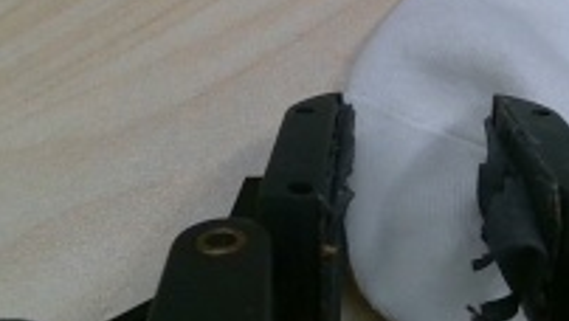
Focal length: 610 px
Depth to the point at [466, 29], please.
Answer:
Around 108 millimeters
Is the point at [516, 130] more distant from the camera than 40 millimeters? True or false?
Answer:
True
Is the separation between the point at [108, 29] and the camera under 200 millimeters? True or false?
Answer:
True
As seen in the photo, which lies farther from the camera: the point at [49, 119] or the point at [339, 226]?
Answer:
The point at [49, 119]
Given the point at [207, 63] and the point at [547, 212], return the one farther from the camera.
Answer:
The point at [207, 63]
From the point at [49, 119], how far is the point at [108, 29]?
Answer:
Around 22 millimeters
